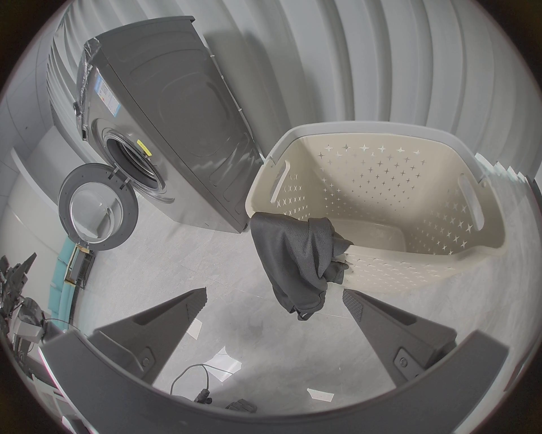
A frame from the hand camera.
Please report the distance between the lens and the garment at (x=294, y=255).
Approximately 16.8 centimeters

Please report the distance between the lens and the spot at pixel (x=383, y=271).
Approximately 20.4 centimeters

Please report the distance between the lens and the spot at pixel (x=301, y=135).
Approximately 30.3 centimeters

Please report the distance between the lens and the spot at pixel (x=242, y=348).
Approximately 37.3 centimeters

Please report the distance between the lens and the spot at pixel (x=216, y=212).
Approximately 49.7 centimeters

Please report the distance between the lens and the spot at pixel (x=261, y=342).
Approximately 37.1 centimeters

